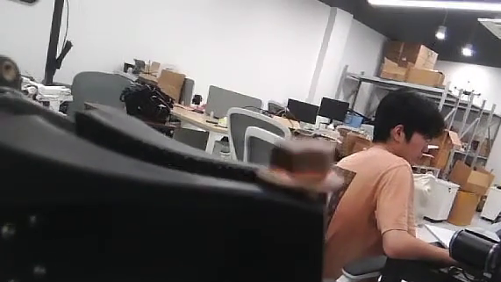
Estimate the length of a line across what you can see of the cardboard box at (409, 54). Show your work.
True size: about 76.7 cm
Edges: (384, 52), (437, 58)
Size in the image = sqrt((437 - 384)^2 + (58 - 52)^2) = 53 px
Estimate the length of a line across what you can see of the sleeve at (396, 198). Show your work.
True size: about 12.1 cm
Edges: (375, 200), (412, 198)
Size in the image = sqrt((412 - 375)^2 + (200 - 198)^2) = 37 px
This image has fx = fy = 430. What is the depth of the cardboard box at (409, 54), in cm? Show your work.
Depth = focal length * true size / size in the image = 430 * 76.7 / 53 = 622.3 cm
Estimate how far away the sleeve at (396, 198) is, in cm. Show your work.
Depth = focal length * true size / size in the image = 430 * 12.1 / 37 = 140.6 cm
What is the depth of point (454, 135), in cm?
561.5
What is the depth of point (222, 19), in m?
5.059
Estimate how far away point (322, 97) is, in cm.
607.4
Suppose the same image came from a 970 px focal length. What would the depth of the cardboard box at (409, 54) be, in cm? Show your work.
Depth = focal length * true size / size in the image = 970 * 76.7 / 53 = 1403.8 cm
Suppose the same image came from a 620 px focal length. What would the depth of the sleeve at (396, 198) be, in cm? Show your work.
Depth = focal length * true size / size in the image = 620 * 12.1 / 37 = 202.8 cm
